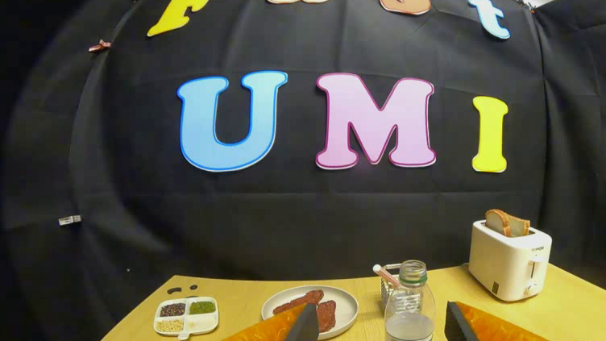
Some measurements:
the bread slice at pixel (499, 223) / the light wooden table at pixel (590, 319) distance (inches):
13.3
camera range to point (342, 272) (inches):
26.2
depth order the light wooden table at pixel (590, 319) vs point (532, 126) - farther:
point (532, 126)
